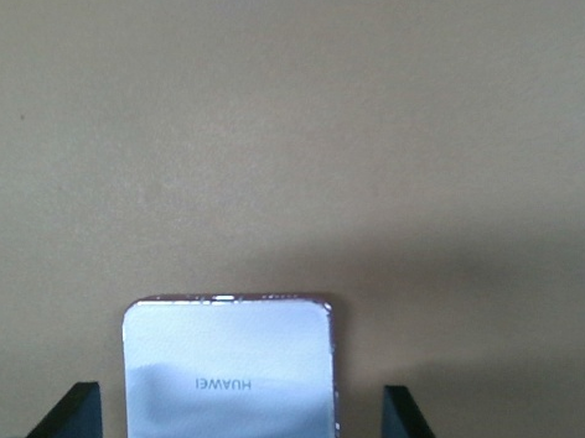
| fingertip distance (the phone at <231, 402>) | 7 millimeters. |
